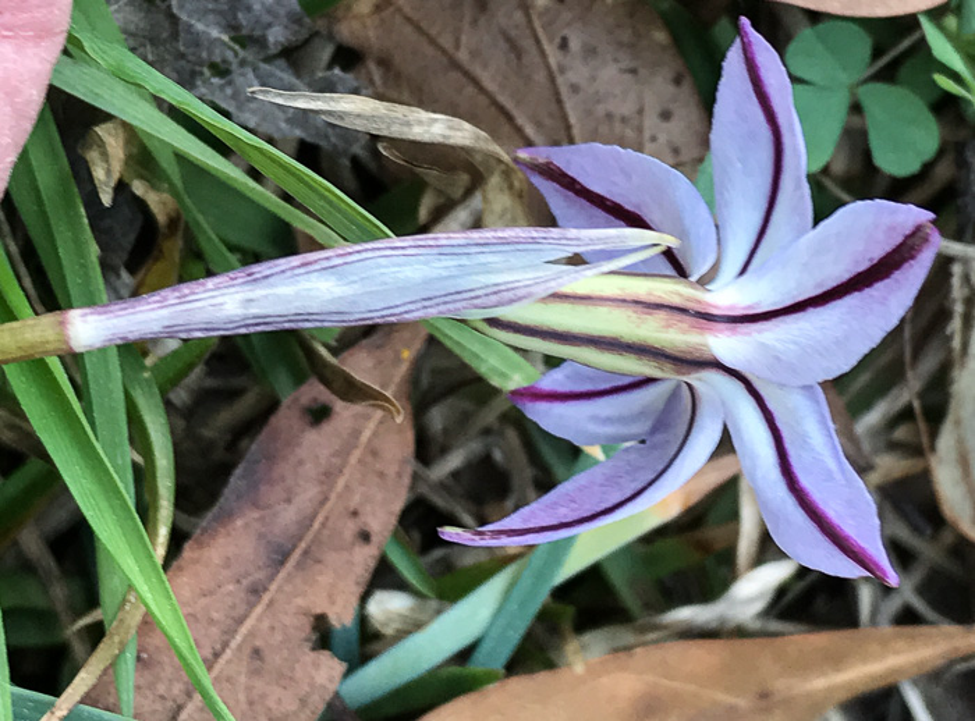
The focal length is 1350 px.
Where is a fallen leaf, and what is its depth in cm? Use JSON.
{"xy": [425, 132], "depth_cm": 7.3}
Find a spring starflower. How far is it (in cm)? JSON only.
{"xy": [718, 329], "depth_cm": 6.8}
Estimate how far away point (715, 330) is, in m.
0.068
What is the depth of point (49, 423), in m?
0.068
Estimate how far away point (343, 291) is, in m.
0.059
